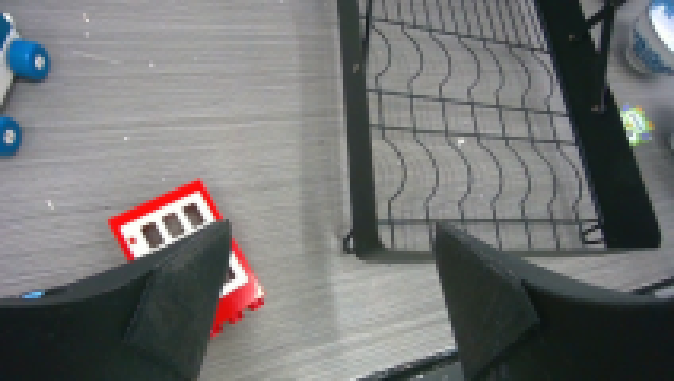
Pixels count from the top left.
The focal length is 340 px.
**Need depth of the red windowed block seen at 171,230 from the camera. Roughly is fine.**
23 cm.

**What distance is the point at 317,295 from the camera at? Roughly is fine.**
27 cm.

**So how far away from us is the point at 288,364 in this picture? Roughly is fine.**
25 cm.

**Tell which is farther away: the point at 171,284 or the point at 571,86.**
The point at 571,86.

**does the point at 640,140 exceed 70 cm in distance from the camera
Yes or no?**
No.

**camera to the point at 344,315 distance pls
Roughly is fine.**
28 cm.

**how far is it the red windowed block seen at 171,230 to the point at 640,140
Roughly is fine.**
54 cm.

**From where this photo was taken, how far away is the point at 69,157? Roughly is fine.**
25 cm.

